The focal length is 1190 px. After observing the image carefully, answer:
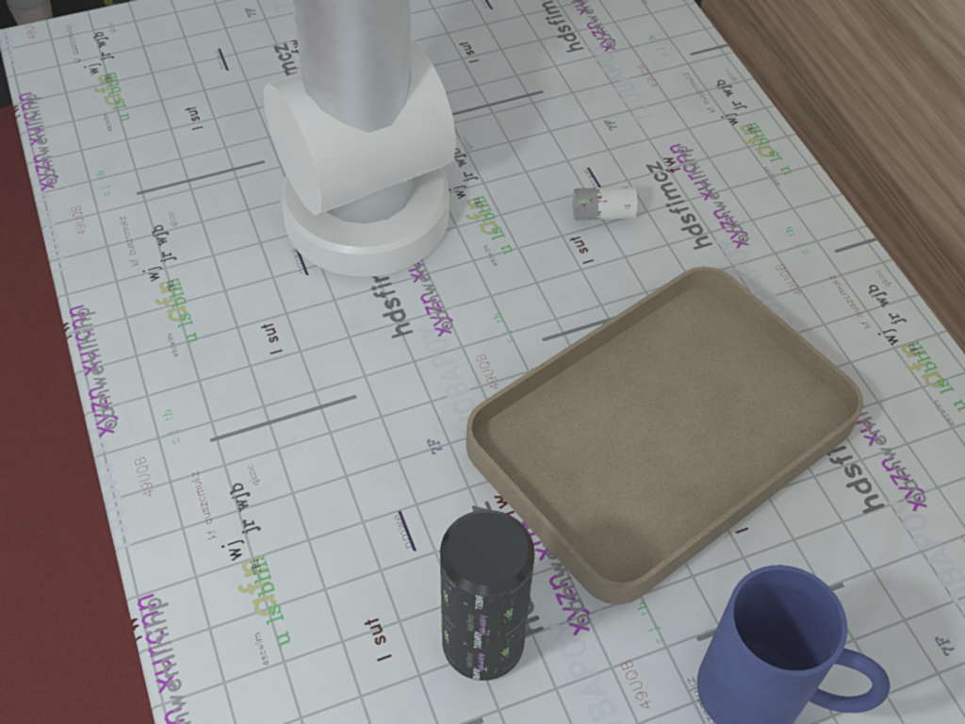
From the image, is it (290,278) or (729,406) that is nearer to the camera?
(729,406)

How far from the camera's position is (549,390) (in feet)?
2.890

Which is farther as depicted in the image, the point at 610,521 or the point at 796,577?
the point at 610,521

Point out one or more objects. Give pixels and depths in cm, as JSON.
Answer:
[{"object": "can", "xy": [485, 593], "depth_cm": 64.7}, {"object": "mug", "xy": [783, 638], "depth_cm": 74.7}]

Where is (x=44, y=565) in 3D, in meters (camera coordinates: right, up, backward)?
(-0.548, -0.254, -1.488)

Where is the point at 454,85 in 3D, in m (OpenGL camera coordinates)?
(-0.025, 0.251, -1.079)

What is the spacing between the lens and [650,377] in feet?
2.918

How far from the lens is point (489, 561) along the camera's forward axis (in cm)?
65.5

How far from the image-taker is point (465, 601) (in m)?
0.660

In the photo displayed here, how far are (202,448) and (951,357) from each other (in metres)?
0.566

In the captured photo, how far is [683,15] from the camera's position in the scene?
3.750ft

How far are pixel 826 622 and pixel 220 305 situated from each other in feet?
1.663

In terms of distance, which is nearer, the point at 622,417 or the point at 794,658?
the point at 794,658

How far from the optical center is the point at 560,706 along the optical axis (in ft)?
2.442

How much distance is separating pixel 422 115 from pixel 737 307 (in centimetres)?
28.5

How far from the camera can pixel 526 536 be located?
2.179ft

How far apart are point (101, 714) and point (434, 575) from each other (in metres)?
0.762

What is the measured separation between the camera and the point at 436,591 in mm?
788
